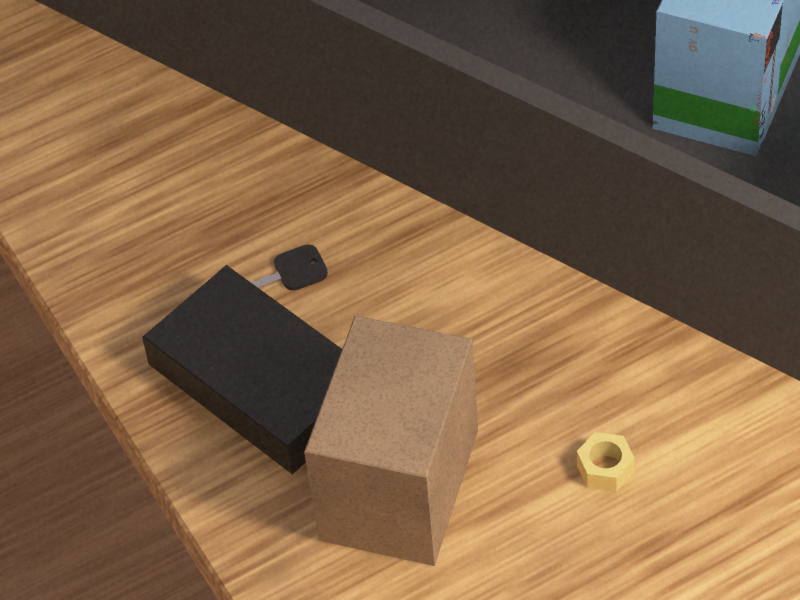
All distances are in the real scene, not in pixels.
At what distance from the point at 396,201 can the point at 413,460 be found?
9.54 inches

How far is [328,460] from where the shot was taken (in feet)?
3.936

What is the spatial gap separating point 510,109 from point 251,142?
0.199 meters

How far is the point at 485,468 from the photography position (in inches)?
50.64

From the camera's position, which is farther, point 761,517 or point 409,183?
point 409,183

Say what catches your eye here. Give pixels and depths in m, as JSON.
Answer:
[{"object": "key", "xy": [296, 269], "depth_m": 1.367}]

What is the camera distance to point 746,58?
1.336 m

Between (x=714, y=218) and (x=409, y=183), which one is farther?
(x=409, y=183)

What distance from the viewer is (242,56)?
1409 mm

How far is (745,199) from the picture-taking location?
122.9cm

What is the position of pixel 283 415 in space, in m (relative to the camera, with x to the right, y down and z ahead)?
(-0.060, 0.059, 1.281)

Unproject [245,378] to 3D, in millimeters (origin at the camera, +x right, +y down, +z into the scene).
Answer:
(-80, 41, 1296)

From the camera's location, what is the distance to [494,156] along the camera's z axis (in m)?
1.328

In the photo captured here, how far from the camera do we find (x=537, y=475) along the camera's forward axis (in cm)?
128.2

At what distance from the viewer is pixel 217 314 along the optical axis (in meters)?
1.322

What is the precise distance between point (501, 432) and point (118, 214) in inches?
10.31

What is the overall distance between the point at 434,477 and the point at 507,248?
0.205 metres
